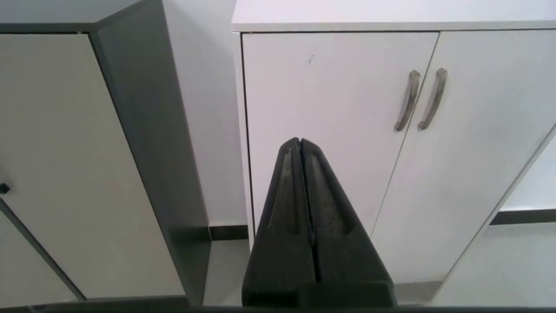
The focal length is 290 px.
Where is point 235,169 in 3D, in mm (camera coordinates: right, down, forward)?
(-106, 21, 775)

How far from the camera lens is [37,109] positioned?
0.360 m

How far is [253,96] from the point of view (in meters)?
0.357

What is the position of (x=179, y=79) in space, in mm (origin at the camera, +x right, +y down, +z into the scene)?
(-205, -176, 613)

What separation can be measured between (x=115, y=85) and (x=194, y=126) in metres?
0.341

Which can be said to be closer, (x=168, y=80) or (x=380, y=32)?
(x=380, y=32)

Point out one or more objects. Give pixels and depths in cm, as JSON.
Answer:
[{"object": "handles", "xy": [413, 98], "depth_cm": 36.3}]

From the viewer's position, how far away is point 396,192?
48.8cm

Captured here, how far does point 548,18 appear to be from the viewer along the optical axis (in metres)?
0.326

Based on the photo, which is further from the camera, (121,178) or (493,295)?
(493,295)

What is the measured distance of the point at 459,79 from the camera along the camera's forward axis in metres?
0.361

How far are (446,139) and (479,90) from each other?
0.079 metres

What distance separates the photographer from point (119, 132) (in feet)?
1.254

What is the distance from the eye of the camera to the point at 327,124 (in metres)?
0.392

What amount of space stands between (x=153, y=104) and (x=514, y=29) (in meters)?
0.502

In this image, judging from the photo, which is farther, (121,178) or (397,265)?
(397,265)

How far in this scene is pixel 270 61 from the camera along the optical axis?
330 millimetres

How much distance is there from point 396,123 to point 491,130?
5.95 inches
